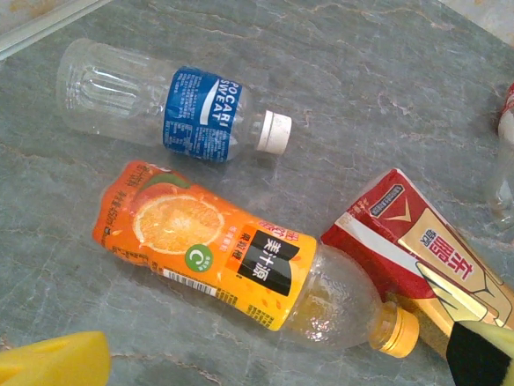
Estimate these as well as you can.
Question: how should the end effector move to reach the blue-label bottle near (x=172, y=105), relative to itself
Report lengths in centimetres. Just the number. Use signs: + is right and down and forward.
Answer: -7.1, -3.6, +16.9

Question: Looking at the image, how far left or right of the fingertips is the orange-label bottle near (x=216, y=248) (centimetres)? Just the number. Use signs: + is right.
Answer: -3.4

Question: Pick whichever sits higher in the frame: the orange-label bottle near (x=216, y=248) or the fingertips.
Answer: The orange-label bottle near (x=216, y=248).

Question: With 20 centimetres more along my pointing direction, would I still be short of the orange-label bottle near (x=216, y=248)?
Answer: Nope.

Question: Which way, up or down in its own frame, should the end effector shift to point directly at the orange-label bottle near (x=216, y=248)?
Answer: down

